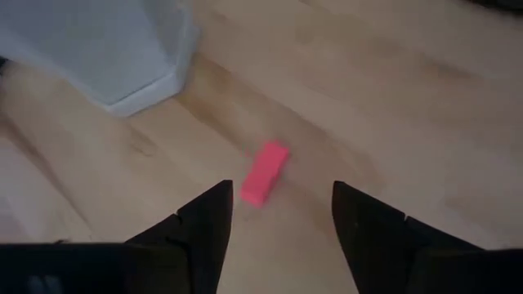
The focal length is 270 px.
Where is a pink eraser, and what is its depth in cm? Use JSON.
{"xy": [271, 158], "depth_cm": 20.6}
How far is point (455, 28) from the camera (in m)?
0.207
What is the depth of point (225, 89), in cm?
24.0
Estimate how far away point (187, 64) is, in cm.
24.7
